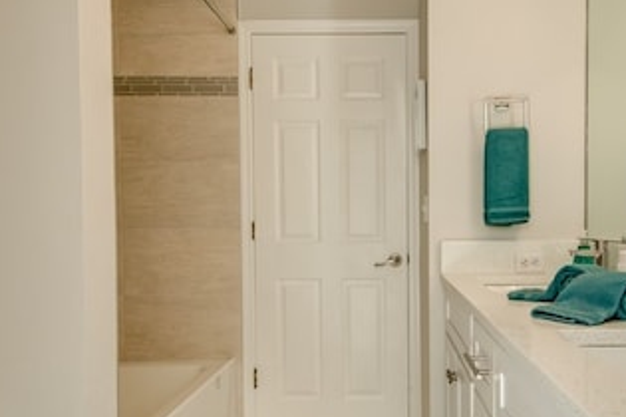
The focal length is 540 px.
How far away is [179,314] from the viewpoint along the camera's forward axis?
109 inches

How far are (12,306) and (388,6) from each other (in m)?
2.12

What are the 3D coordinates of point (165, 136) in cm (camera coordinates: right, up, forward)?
(-70, 35, 282)

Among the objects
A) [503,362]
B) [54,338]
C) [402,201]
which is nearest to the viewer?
[503,362]

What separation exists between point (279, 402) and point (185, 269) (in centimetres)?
81

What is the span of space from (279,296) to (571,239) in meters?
1.44

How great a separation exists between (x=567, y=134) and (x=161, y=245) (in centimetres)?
196

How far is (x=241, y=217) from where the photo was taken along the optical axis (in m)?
2.76

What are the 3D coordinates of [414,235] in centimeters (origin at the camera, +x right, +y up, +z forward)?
(52, -13, 262)

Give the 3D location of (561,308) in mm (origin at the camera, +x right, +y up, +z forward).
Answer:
(525, -212, 1059)

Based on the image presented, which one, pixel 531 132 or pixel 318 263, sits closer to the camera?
pixel 531 132

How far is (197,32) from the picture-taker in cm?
280

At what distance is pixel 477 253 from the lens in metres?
1.96

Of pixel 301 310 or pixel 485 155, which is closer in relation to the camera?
pixel 485 155

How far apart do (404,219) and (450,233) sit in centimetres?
66

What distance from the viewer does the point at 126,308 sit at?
2811 mm

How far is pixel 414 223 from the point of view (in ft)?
8.61

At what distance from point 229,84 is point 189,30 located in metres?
0.32

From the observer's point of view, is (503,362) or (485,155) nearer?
(503,362)

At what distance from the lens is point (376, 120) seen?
8.78ft

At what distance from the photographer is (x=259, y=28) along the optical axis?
2751mm

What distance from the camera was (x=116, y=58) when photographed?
285 cm

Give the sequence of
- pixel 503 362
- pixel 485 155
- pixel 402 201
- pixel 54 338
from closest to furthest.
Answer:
1. pixel 503 362
2. pixel 54 338
3. pixel 485 155
4. pixel 402 201
